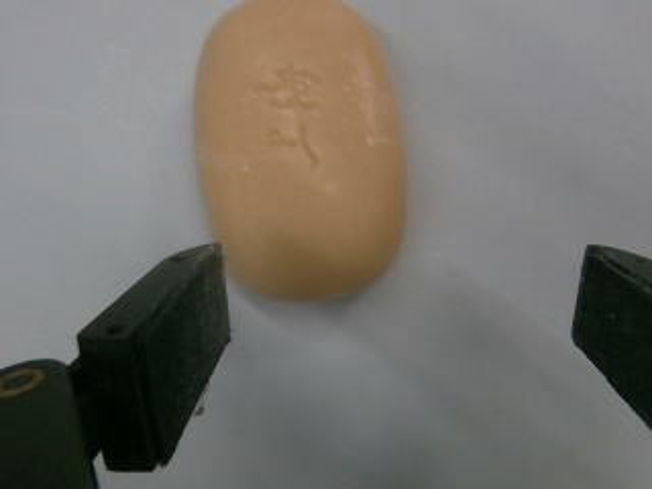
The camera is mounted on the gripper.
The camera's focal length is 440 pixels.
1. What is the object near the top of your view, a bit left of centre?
It looks like a tan-orange bar of soap with characters stamped into it.
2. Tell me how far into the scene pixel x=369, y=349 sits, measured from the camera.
Roughly 12.7 cm.
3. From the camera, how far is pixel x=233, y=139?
Roughly 11.4 cm.
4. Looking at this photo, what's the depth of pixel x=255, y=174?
Roughly 11.2 cm.
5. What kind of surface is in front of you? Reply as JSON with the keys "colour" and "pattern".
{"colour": "pale grey-white", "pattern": "plain"}
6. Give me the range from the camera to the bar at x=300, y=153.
Roughly 11.1 cm.
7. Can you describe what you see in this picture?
A tan-orange, rounded bar that looks like soap, with characters pressed into its top, lies on a plain pale grey-white surface, with the dark jaws of my gripper at the left and right.
